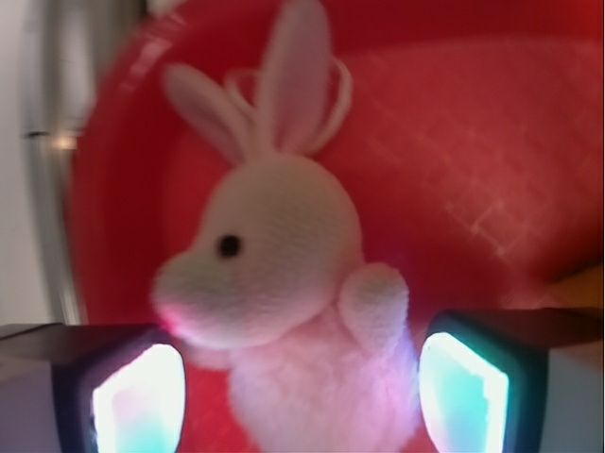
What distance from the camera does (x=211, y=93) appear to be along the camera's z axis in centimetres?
6.3

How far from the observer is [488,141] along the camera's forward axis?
0.226 feet

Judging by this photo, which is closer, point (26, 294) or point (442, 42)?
point (442, 42)

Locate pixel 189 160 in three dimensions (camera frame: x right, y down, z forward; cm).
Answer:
(-2.7, -1.9, 8.4)

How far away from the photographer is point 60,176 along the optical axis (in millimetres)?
90

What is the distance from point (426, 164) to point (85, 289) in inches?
3.57

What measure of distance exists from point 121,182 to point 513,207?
0.314 ft

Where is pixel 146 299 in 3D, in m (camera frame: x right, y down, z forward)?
(-0.040, 0.020, 0.088)

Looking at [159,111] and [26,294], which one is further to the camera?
[26,294]

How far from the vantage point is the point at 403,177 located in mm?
74

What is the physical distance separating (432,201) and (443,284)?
2.1 centimetres

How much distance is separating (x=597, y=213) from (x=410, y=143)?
0.048 meters

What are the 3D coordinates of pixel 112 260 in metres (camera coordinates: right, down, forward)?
(-0.045, 0.008, 0.080)

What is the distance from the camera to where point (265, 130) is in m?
0.062

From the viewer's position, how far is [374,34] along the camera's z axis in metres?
0.067

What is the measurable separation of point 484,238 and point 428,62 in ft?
0.141

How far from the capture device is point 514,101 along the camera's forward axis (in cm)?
6.7

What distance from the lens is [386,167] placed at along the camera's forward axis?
74mm

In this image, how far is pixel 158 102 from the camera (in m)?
0.073

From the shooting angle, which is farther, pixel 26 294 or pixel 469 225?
pixel 26 294

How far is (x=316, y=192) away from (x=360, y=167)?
0.026 metres
